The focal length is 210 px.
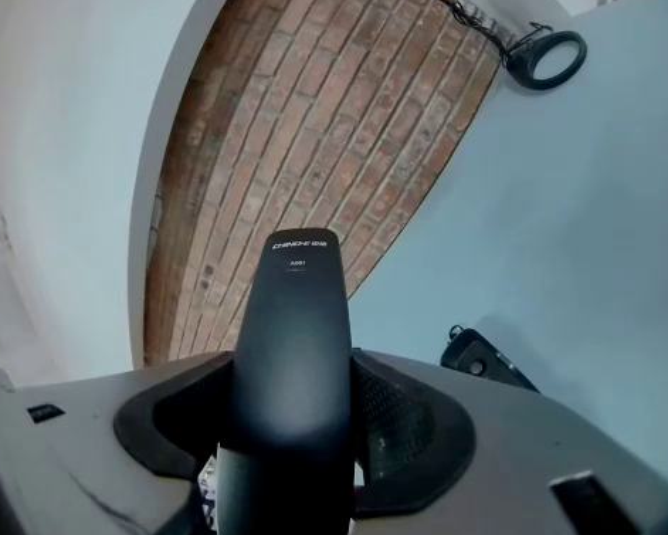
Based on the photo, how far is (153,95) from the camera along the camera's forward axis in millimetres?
265

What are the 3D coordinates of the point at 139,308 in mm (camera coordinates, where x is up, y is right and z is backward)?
(-192, -776, -651)

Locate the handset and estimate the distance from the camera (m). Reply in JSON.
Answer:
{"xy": [291, 352], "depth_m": 0.089}

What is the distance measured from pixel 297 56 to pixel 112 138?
0.506m

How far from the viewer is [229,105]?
40.0 centimetres

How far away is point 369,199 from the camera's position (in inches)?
20.79

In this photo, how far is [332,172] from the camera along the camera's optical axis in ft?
1.625

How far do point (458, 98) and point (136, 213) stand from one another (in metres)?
0.892

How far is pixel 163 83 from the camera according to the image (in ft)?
0.869

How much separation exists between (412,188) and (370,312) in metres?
0.328

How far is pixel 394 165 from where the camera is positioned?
48.7 cm

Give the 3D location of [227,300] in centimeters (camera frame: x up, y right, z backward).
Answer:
(-12.3, -37.3, -69.6)

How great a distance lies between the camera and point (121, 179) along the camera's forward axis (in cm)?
34.8

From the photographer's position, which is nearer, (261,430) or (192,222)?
(261,430)

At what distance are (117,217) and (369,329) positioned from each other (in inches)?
29.18

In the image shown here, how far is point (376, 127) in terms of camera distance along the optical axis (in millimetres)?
443

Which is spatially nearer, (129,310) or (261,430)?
(261,430)
